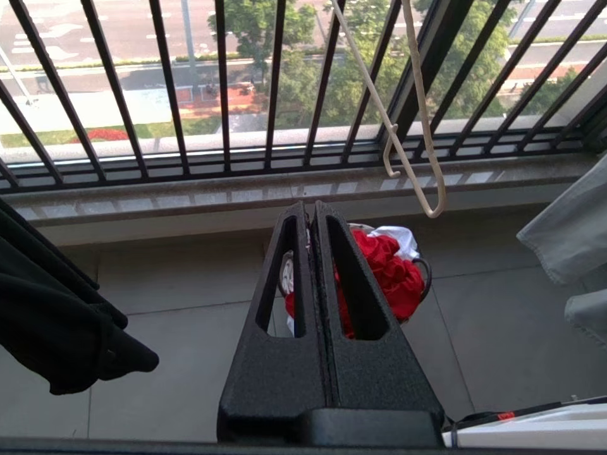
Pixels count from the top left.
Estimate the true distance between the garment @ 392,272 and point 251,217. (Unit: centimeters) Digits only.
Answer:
55.0
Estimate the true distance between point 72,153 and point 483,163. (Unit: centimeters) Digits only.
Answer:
135.7
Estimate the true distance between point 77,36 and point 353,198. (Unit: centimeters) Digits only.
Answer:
90.6
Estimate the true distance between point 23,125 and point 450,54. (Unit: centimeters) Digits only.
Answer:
112.2
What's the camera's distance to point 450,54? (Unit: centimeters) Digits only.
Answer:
110.8
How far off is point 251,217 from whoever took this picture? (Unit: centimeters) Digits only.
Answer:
144.2
